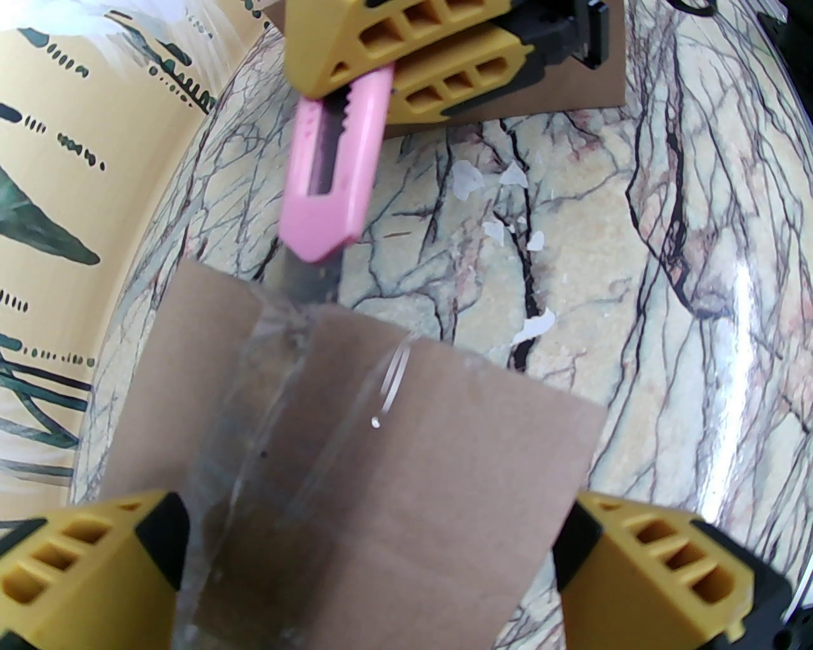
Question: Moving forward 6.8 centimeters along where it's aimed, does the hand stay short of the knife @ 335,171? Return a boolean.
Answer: False

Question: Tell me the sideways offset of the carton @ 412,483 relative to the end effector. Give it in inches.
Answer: 0.5 inches right

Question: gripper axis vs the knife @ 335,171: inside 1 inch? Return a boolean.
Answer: False

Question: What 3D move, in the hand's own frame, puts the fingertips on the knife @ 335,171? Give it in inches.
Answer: 0.1 inches left, 2.6 inches up, 2.1 inches forward

